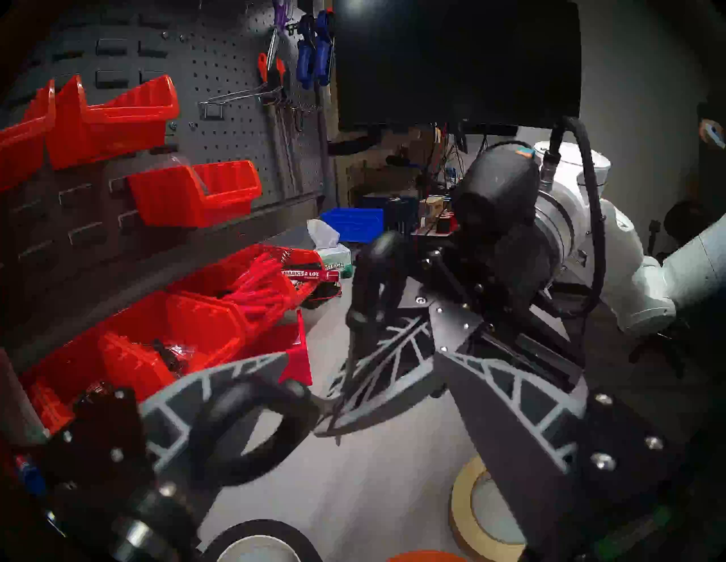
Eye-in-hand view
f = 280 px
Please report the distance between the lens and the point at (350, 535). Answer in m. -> 0.224 m
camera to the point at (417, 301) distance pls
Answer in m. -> 0.150 m
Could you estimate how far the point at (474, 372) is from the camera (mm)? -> 88 mm
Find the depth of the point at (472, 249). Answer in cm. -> 13.8 cm
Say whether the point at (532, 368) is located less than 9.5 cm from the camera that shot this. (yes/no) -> No
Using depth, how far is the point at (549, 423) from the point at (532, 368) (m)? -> 0.066 m
